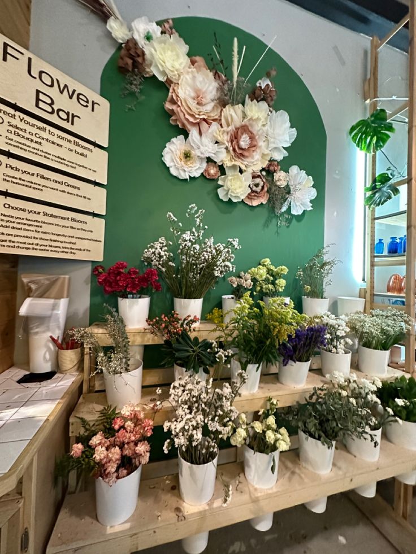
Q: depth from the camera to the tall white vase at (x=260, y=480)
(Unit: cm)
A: Looking through the camera, the tall white vase at (x=260, y=480) is about 88.6 centimetres away.
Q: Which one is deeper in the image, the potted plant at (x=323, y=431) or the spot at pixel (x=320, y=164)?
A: Ranking the spot at pixel (x=320, y=164) and the potted plant at (x=323, y=431) by depth, the farther comes out as the spot at pixel (x=320, y=164).
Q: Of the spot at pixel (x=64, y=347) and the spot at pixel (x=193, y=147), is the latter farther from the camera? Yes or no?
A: yes
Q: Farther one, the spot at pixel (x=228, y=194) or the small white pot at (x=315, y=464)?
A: Seen from the camera, of the spot at pixel (x=228, y=194) and the small white pot at (x=315, y=464) the further one is the spot at pixel (x=228, y=194).
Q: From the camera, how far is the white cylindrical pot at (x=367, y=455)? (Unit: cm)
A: The white cylindrical pot at (x=367, y=455) has a depth from the camera of 99.4 centimetres.
